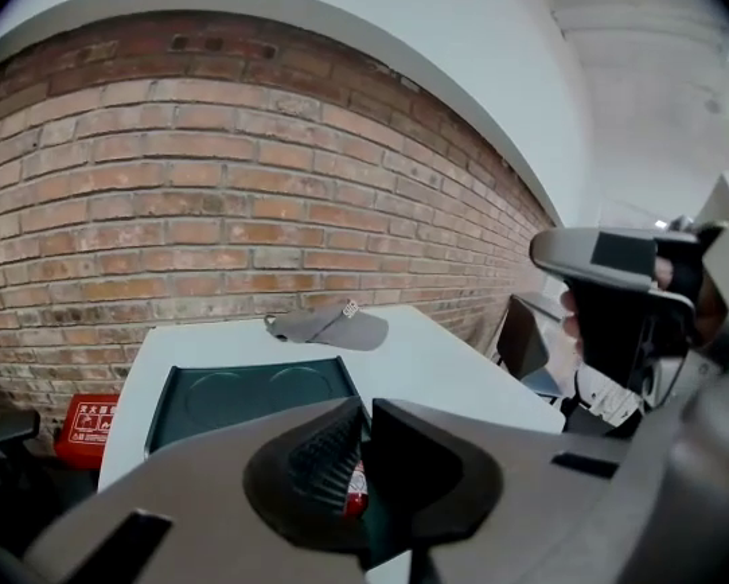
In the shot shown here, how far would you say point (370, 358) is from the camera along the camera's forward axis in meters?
0.442

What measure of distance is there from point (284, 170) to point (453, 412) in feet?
1.990

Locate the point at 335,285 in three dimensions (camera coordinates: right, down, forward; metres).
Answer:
(-0.083, -0.018, 0.580)

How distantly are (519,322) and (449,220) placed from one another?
0.737m

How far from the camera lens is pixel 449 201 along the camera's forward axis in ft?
2.206

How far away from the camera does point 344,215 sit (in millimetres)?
510

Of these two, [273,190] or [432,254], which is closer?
[273,190]

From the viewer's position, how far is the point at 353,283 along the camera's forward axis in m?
0.606

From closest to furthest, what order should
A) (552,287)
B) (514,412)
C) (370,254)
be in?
1. (514,412)
2. (370,254)
3. (552,287)

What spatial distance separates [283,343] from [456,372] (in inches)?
16.15

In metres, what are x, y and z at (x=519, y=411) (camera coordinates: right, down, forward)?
(0.339, 0.259, 0.335)

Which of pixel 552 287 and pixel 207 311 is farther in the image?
pixel 552 287

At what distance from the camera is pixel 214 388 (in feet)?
0.695

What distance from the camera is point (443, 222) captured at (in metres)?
0.700

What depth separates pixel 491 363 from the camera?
1.602ft

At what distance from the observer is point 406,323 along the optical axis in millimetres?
627

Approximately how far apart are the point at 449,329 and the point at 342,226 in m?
0.839
